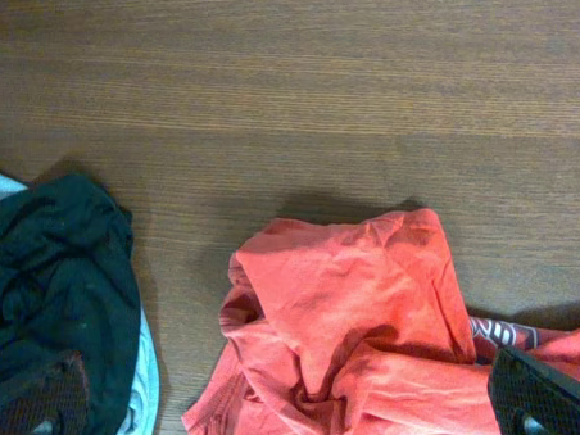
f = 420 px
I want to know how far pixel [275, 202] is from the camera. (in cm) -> About 35.1 centimeters.
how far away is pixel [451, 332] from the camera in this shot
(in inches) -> About 12.1 inches.
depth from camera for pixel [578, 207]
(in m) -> About 0.330 meters.
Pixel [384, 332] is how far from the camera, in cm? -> About 30.2 centimeters.
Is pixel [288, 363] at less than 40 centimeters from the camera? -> Yes.
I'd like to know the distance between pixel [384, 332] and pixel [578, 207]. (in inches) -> About 7.4 inches.
